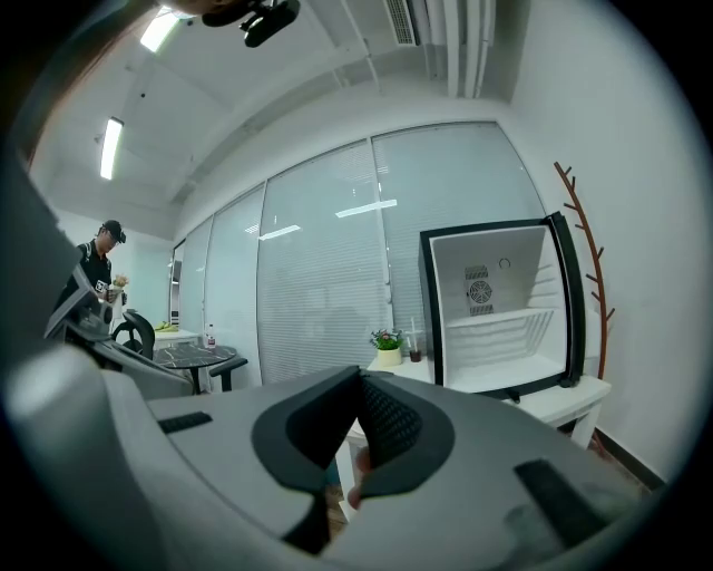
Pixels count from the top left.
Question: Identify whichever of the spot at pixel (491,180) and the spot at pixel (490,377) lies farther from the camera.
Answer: The spot at pixel (491,180).

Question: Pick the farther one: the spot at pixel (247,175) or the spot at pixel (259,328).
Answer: The spot at pixel (247,175).

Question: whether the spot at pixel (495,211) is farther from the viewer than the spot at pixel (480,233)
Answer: Yep.

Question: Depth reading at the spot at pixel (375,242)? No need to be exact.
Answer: 1018 mm.

